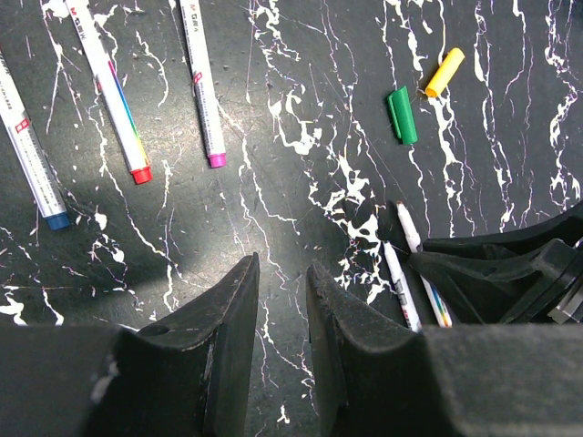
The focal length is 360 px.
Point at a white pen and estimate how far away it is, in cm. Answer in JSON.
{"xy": [414, 240], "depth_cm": 28.2}
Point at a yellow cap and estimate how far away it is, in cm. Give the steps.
Location: (454, 58)
Endpoints: (429, 96), (460, 50)
Span in pixels = sqrt((460 - 429)**2 + (96 - 50)**2) = 55 px
Physical span ~ 4.4 cm
Distance = focal length * physical span / span in pixels = 360 * 4.4 / 55 = 28.8 cm
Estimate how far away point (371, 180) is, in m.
0.267
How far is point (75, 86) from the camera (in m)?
0.183
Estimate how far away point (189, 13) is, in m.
0.193
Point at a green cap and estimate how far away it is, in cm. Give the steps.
Location: (399, 105)
Endpoints: (396, 90), (408, 144)
Span in pixels = sqrt((408 - 396)**2 + (144 - 90)**2) = 55 px
Physical span ~ 4.0 cm
Distance = focal length * physical span / span in pixels = 360 * 4.0 / 55 = 26.2 cm
